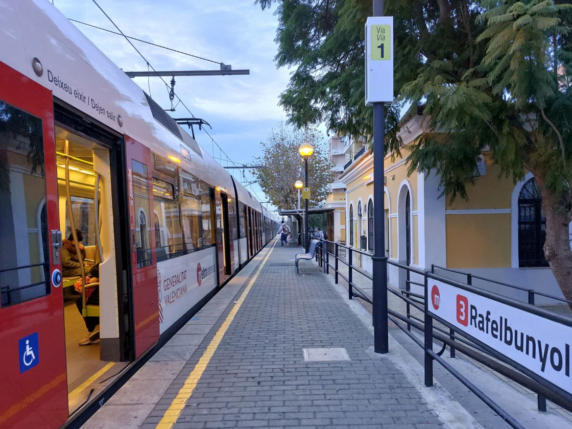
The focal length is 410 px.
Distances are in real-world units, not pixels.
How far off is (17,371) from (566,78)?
725 cm

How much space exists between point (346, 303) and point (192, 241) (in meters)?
3.32

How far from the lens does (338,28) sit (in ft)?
24.9

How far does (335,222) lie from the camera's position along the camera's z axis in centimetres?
2731

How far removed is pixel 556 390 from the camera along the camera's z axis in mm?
2104

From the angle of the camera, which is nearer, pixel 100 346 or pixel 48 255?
pixel 48 255

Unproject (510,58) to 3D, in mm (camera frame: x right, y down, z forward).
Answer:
(2929, -2029, 5297)

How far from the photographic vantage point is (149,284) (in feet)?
15.7

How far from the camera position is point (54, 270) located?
2.83m

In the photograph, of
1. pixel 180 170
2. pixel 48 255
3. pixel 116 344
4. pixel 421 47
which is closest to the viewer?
pixel 48 255

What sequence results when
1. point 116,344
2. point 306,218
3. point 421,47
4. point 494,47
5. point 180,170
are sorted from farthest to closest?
point 306,218 > point 421,47 > point 180,170 > point 494,47 > point 116,344

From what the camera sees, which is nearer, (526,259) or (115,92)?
(115,92)

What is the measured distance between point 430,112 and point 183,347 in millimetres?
5180

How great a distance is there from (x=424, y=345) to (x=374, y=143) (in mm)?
2406

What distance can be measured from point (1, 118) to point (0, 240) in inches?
28.7

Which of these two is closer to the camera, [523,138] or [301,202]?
[523,138]

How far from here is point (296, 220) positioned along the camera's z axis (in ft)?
133

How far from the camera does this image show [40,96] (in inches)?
110

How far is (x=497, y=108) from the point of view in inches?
262

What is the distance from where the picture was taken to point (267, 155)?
35.9m

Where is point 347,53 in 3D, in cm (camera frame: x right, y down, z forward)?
(133, -351, 888)

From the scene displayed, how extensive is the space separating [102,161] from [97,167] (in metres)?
0.08

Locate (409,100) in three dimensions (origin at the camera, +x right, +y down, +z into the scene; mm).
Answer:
(1965, -1819, 6469)
